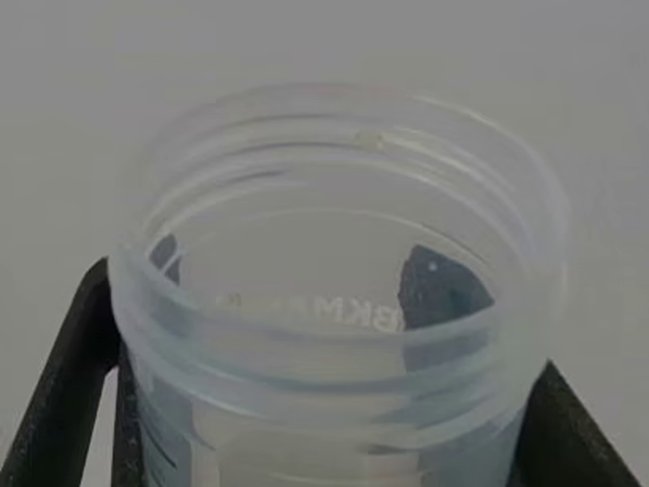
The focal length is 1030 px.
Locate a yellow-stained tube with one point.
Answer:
[332,414]

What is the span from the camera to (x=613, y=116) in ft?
1.083

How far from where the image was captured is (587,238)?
0.357 metres

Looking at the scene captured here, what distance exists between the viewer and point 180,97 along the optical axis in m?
0.353

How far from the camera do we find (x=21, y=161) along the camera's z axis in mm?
380

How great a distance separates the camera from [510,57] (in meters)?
0.325

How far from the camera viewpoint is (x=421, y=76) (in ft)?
1.093

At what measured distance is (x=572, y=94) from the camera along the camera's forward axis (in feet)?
1.077
